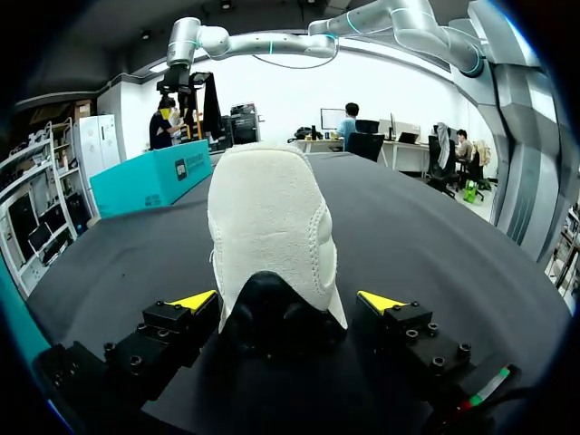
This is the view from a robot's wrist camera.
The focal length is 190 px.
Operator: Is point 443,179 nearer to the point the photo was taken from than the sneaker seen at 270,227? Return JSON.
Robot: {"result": false}
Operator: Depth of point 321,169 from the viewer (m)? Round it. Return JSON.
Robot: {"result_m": 0.59}
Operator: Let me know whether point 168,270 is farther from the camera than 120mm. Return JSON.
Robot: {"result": true}
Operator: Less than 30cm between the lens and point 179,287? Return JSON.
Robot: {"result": true}
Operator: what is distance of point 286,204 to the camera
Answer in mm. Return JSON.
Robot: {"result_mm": 82}
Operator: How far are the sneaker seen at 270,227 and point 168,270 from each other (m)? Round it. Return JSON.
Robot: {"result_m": 0.18}
